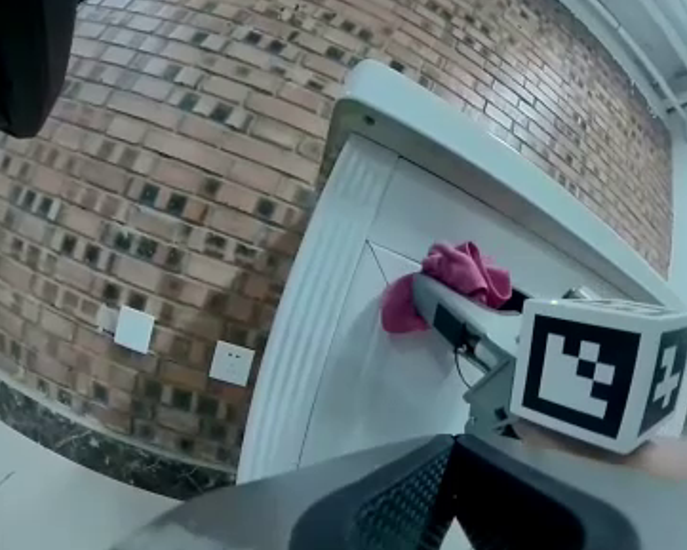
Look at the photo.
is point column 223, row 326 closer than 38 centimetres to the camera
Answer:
No
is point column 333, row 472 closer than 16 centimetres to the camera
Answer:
Yes
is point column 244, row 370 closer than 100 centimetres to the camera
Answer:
Yes
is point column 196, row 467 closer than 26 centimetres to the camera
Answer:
No
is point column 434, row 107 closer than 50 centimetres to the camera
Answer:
Yes
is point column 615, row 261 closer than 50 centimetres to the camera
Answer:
Yes
